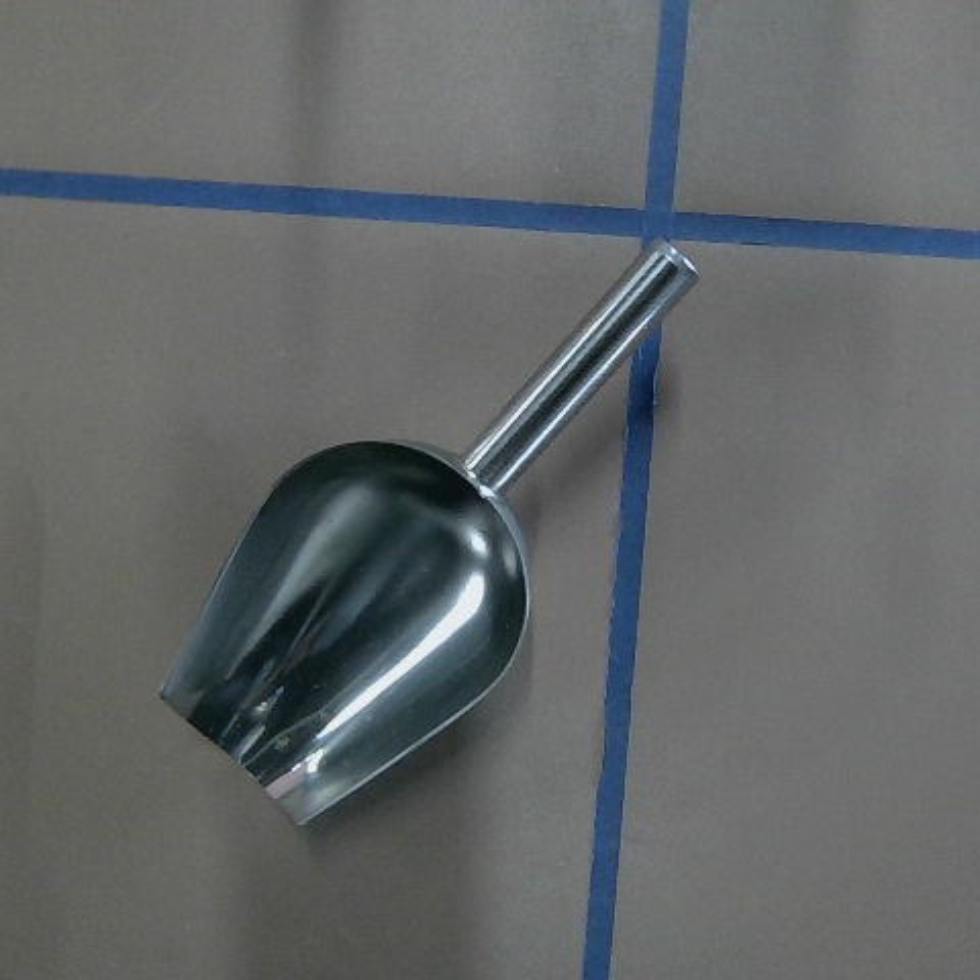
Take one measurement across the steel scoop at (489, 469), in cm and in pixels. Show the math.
Actual size ~ 23.4 cm
Edges: (229, 754), (684, 257)
Size in pixels = sqrt((684 - 229)**2 + (754 - 257)**2) = 674 px
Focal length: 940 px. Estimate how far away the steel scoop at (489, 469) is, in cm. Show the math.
Distance from the camera = focal length * actual size / size in pixels = 940 * 23.4 / 674 = 32.6 cm
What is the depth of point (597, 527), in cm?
34.4
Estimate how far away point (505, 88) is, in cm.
34.0
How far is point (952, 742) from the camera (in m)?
0.34
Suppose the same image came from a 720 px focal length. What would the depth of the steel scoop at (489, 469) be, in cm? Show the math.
Distance from the camera = focal length * actual size / size in pixels = 720 * 23.4 / 674 = 25.0 cm
